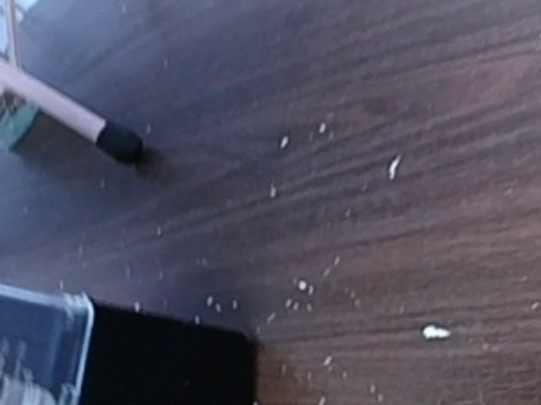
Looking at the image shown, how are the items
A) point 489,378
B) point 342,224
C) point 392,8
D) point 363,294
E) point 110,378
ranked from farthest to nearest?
point 392,8 → point 342,224 → point 363,294 → point 110,378 → point 489,378

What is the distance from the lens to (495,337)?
0.552 feet

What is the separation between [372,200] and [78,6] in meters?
0.548

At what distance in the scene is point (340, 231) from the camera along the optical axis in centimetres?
22.9

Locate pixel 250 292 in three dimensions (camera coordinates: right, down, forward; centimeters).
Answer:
(-0.8, 3.6, 24.7)

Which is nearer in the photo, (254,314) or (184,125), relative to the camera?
(254,314)

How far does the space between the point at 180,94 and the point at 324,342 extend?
209mm

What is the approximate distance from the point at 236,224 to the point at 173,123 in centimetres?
11.0

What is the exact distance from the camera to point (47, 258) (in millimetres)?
397

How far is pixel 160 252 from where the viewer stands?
304 mm

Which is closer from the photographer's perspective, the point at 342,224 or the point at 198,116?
the point at 342,224

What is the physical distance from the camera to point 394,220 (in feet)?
0.703

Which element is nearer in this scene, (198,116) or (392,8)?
(392,8)

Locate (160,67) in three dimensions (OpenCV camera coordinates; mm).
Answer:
(-76, -92, 410)

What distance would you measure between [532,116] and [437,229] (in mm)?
51

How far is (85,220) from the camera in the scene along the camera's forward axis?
380 millimetres

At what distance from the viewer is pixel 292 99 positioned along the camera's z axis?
289 millimetres

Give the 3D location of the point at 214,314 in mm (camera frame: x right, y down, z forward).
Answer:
(-24, 47, 256)

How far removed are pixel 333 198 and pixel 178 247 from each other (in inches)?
3.64

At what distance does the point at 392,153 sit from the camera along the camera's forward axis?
0.752ft

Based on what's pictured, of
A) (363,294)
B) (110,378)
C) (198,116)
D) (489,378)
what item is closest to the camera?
(489,378)

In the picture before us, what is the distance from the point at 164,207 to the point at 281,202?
8.6 centimetres

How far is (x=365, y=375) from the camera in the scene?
0.193 m
